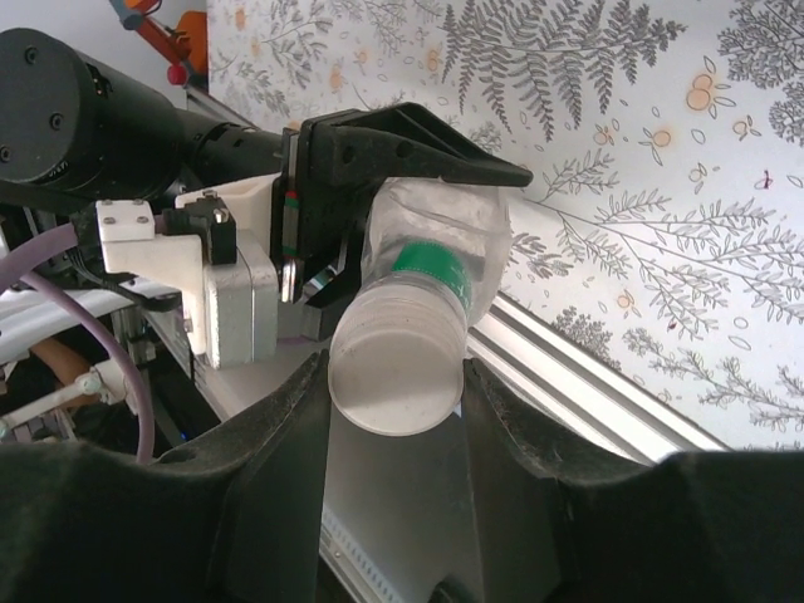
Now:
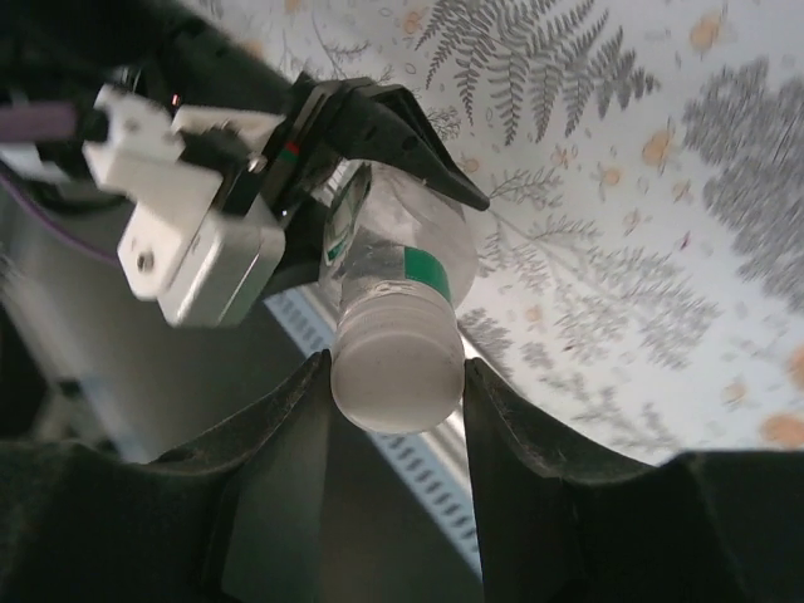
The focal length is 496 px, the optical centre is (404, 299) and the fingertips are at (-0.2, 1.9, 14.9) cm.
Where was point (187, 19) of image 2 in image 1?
[213, 128]
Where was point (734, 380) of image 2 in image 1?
out of view
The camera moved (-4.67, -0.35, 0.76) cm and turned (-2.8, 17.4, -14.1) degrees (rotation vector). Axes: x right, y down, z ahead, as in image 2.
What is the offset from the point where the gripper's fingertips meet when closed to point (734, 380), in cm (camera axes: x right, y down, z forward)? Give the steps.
In image 1: out of view, so can't triangulate
Depth ≈ 26.7 cm
Right of the camera ≈ 18.0 cm
Down from the camera ≈ 4.4 cm
From the fingertips = (right, down, depth) - fingertips = (18.0, 4.4, 26.7) - (-0.2, 1.9, 14.9) = (18.2, 2.5, 11.8) cm
Is that point where the fingertips would close? no
